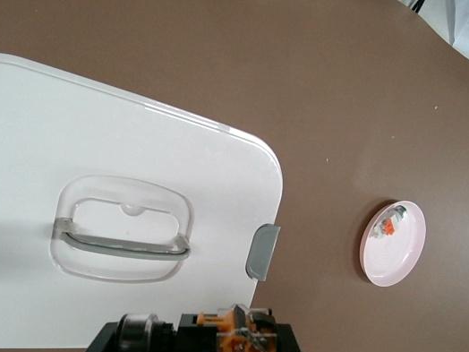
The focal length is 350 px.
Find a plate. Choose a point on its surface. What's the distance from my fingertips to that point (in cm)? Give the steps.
Where the fingertips would meet: pixel (197, 350), depth ~ 16.4 cm
Plate: pixel (390, 246), depth ~ 71.3 cm
Forward = object depth - fingertip depth = 71.3 - 16.4 = 54.9 cm
Right of the fingertips ~ 36.4 cm
Down from the fingertips ~ -0.5 cm
Total distance = sqrt(forward**2 + right**2 + down**2) = sqrt(54.9**2 + 36.4**2 + (-0.5)**2) = 65.9 cm
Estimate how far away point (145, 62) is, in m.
0.43
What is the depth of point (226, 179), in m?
0.35
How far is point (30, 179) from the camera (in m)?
0.27
